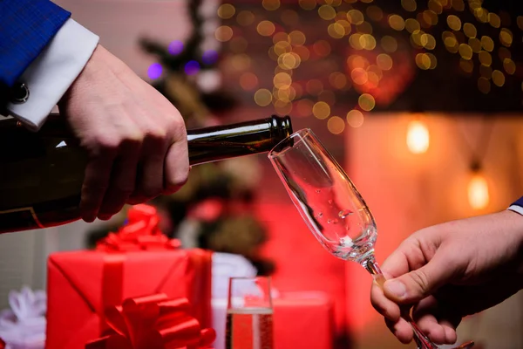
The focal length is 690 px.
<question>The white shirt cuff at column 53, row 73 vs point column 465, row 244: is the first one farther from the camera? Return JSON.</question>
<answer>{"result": false}</answer>
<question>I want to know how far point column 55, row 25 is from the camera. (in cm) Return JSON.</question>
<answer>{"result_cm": 46.7}</answer>
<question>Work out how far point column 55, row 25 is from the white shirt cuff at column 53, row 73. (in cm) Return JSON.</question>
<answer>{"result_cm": 3.4}</answer>
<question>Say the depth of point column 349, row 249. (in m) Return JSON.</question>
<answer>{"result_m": 0.573}</answer>
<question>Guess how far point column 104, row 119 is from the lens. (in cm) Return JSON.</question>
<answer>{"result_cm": 45.4}</answer>
